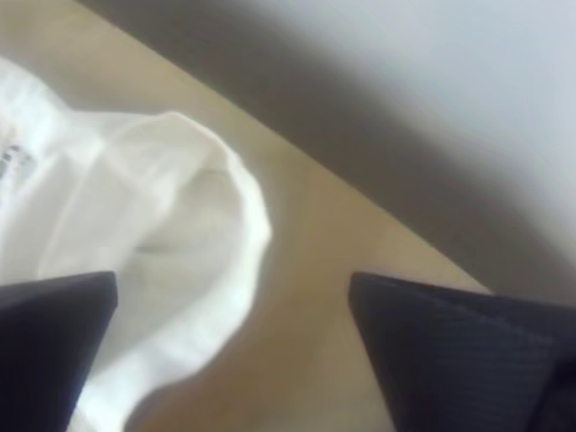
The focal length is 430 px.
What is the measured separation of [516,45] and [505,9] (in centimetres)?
3.2

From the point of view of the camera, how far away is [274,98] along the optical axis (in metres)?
0.520

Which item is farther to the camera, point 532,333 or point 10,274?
point 10,274

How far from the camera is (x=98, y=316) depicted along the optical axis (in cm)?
9.9

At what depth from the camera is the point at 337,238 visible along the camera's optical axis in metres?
0.247

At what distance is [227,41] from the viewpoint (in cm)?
48.2

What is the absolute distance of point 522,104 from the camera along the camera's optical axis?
318 millimetres

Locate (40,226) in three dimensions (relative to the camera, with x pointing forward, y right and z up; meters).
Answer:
(0.210, -0.139, -0.009)

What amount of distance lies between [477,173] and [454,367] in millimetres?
394

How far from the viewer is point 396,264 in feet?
0.816

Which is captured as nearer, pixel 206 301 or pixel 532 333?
pixel 532 333

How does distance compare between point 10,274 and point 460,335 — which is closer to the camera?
point 460,335

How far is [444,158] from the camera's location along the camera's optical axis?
0.432 metres

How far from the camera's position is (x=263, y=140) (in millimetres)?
260

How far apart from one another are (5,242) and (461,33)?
36.0 cm

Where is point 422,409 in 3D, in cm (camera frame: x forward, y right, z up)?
(8.1, 2.9, -4.1)

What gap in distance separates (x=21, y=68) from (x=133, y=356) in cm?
21.0

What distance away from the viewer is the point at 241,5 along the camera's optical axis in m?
0.421

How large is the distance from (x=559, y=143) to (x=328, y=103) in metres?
0.259

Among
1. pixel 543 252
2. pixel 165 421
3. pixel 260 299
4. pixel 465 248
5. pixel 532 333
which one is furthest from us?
pixel 465 248

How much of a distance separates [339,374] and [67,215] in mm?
174

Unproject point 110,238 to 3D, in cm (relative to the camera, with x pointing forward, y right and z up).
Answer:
(21.3, -9.5, -1.4)

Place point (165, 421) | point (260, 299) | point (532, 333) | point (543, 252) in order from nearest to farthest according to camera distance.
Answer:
1. point (532, 333)
2. point (165, 421)
3. point (260, 299)
4. point (543, 252)
